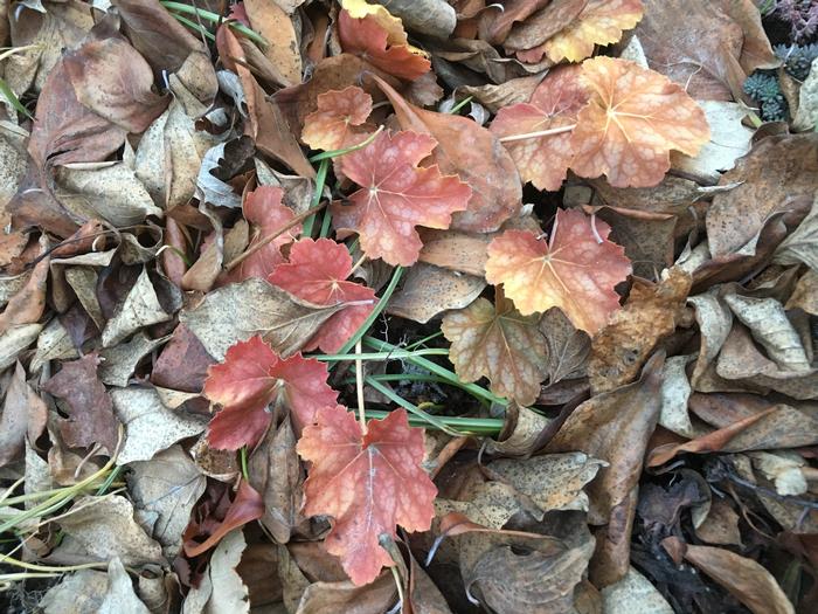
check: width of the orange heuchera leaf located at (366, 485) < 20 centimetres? yep
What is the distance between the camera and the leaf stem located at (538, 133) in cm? 47.0 centimetres
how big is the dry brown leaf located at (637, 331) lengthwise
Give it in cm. 6.8 centimetres
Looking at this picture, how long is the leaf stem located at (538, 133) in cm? 3.8 centimetres
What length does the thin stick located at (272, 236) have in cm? 5.7 centimetres
